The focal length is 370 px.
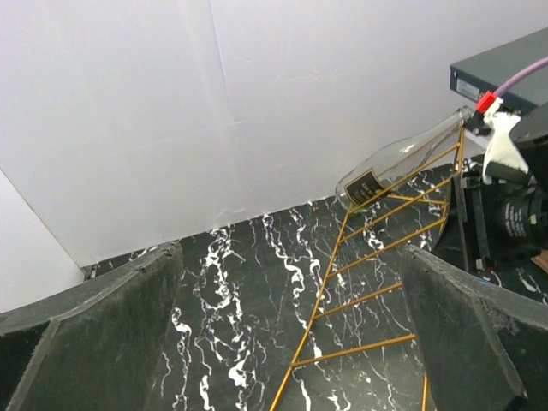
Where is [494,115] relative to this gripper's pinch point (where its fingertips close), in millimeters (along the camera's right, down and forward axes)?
(203, -105, 189)

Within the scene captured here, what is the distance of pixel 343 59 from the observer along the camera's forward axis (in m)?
0.682

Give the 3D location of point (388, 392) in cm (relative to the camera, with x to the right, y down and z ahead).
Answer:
(16.1, 26.2, 50.4)

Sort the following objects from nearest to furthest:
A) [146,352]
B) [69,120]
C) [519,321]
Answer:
[519,321]
[146,352]
[69,120]

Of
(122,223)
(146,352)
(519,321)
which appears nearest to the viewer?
(519,321)

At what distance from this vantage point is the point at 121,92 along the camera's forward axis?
633mm

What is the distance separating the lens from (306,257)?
2.376 feet

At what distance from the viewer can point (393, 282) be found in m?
0.642

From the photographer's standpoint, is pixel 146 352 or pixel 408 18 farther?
pixel 408 18

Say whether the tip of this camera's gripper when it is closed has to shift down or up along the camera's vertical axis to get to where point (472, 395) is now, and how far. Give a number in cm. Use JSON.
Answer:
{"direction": "down", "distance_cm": 2.9}

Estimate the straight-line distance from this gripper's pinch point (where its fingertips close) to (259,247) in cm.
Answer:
62.1

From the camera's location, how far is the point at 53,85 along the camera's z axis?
0.607m

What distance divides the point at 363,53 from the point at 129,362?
697mm

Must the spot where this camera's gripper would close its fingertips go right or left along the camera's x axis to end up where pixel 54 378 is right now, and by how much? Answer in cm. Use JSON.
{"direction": "left", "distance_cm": 4.9}

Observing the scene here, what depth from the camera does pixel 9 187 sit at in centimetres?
67.6

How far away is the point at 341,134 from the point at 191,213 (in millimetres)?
360

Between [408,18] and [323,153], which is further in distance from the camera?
[323,153]

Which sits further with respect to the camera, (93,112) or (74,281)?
(74,281)

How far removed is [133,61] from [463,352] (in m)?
0.646

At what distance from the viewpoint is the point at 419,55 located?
0.710 m

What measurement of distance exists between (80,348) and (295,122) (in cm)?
68.6

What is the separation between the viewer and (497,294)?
3.52 inches

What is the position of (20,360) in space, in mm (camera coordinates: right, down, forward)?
(-43, 26, 65)

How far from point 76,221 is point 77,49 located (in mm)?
335

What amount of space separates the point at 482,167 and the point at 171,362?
53.3 cm

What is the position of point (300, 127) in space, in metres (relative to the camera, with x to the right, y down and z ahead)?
(0.054, -0.157, 0.742)

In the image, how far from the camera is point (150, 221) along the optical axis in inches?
31.31
